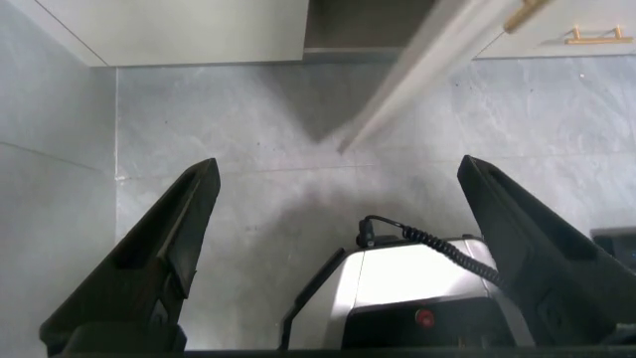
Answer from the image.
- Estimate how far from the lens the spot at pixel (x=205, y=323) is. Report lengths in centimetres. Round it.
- around 72 centimetres
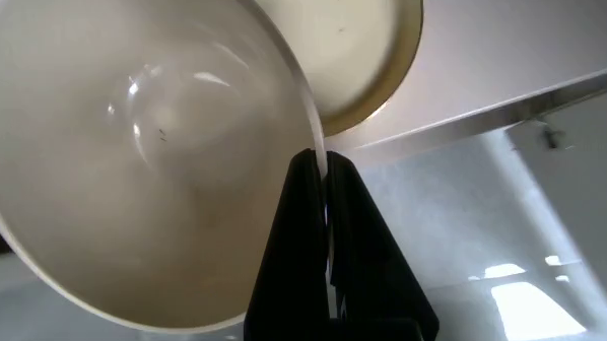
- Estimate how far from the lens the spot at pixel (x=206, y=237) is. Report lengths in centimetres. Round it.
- around 17 centimetres
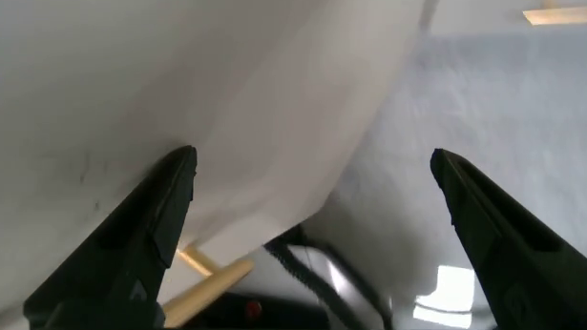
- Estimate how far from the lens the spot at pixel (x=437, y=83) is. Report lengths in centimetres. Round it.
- around 69 centimetres
